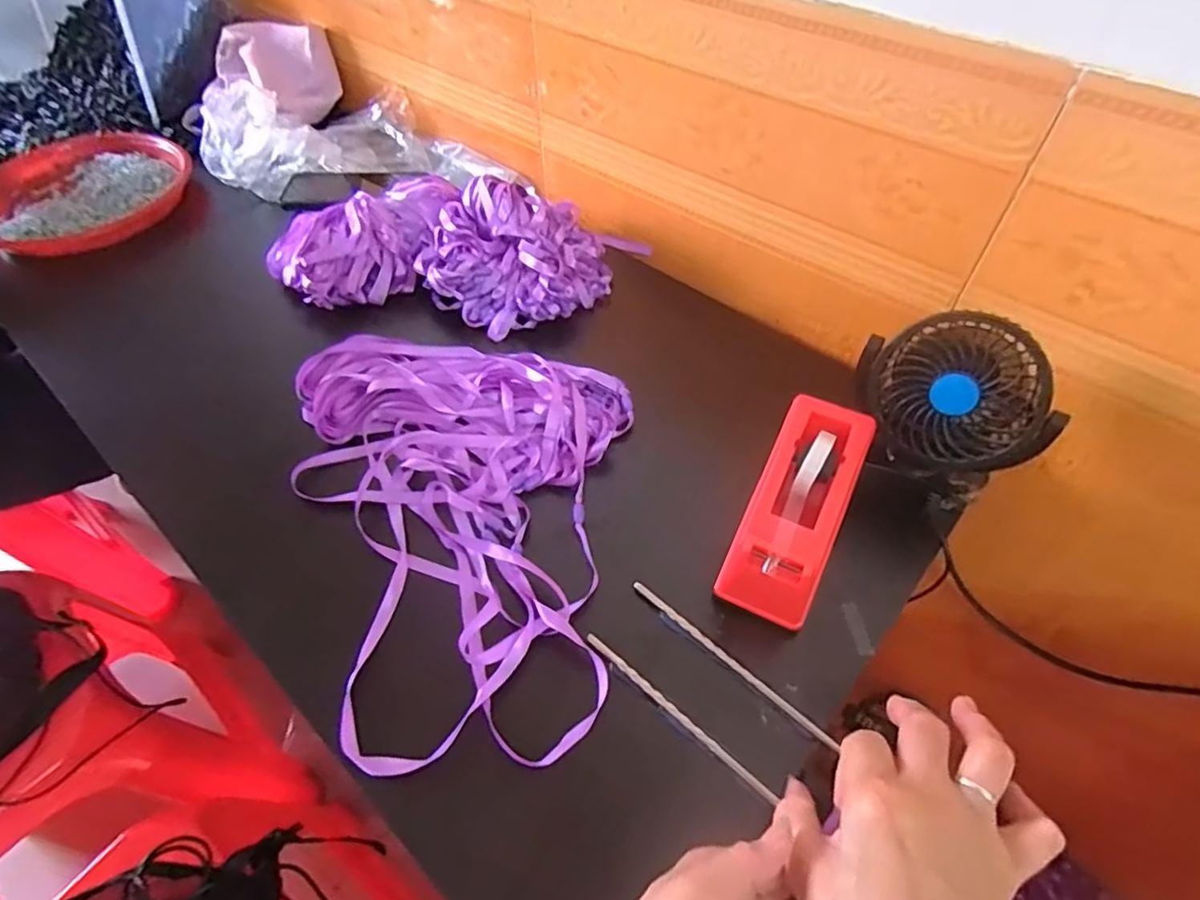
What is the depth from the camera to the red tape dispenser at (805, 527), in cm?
42.7
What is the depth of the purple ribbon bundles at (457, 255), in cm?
63.0
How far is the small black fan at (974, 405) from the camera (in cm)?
43.4
